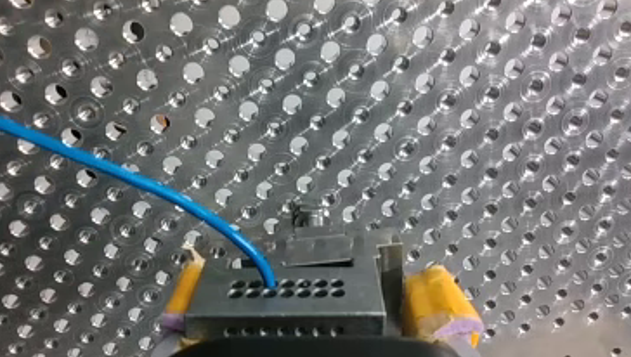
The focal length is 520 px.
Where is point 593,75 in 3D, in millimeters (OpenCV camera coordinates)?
(126, -47, 242)

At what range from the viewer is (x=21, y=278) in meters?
0.263

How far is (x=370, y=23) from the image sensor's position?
226mm

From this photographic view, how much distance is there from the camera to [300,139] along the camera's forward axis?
24.4cm

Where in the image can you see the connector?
(288, 297)

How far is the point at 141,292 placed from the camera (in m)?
0.271

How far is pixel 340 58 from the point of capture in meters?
0.231

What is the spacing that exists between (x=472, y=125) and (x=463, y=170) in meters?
0.023

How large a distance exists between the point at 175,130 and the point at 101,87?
3.6 cm

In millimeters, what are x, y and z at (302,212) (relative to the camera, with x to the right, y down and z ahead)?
(-6, 17, 256)

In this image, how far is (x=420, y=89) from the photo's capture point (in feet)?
0.784

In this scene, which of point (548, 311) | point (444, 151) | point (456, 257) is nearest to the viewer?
point (444, 151)

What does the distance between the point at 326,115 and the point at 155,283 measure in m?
0.125

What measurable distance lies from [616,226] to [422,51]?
0.471 ft

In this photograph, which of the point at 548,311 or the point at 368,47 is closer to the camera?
the point at 368,47

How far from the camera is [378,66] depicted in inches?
9.20

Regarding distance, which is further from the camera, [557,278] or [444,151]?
[557,278]

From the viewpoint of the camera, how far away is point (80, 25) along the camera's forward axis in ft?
0.716
